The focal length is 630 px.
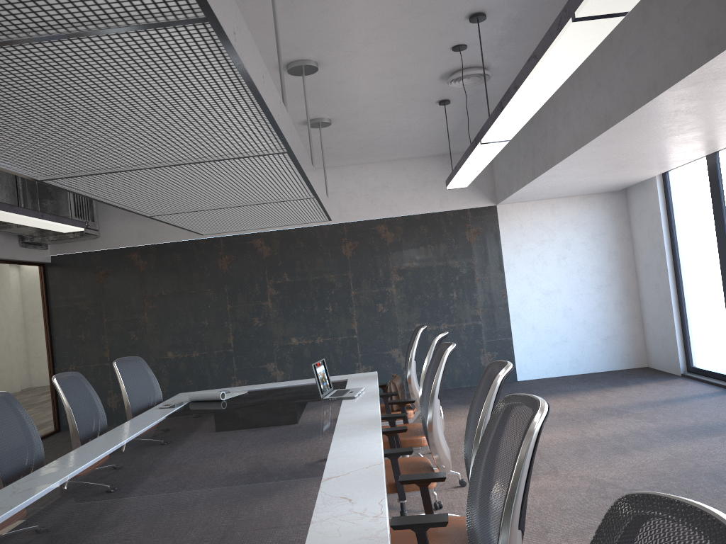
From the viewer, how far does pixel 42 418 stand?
866cm

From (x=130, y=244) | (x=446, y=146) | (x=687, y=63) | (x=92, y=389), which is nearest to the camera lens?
(x=687, y=63)

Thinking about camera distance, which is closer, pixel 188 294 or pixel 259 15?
pixel 259 15

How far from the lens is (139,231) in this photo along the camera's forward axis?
911 centimetres

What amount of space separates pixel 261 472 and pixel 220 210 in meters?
2.79

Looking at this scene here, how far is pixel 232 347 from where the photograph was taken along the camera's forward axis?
356 inches

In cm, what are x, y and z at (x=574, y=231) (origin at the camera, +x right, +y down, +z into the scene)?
(304, -58, 903)

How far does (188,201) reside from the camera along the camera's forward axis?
180 inches

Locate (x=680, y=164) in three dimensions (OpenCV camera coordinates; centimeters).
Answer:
(358, -121, 707)

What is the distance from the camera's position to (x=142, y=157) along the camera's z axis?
315 cm

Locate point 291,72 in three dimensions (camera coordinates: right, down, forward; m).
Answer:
(-0.57, -1.58, 4.97)

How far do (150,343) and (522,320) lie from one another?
17.6 feet

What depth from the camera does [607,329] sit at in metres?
8.99

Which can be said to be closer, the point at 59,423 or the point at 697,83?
the point at 697,83

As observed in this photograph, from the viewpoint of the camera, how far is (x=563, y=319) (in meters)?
9.00

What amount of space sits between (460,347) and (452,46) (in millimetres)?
5032

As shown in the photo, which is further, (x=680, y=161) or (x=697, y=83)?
(x=680, y=161)

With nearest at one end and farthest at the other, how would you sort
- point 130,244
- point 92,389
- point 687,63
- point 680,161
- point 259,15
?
point 687,63
point 259,15
point 92,389
point 680,161
point 130,244

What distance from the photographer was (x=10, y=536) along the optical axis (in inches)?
94.0

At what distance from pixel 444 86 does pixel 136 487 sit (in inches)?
176

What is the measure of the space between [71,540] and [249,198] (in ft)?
9.54

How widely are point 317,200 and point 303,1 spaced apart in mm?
1624

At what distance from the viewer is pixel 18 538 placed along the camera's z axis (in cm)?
235
